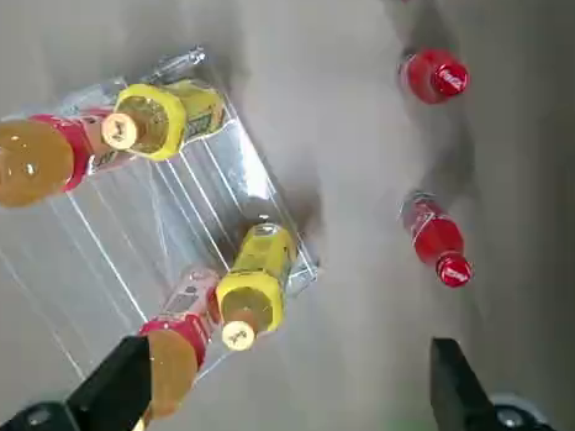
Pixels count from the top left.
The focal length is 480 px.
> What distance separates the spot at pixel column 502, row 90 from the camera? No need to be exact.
535 millimetres.
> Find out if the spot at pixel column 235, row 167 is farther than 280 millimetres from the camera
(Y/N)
Y.
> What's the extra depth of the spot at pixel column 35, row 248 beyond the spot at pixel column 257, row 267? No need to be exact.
186 millimetres.
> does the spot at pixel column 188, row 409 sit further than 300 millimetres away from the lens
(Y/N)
Y.
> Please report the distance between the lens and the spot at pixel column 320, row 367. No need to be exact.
673 millimetres.
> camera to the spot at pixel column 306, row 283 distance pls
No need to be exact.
637 millimetres.
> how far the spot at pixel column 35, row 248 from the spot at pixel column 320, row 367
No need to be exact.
419 millimetres.
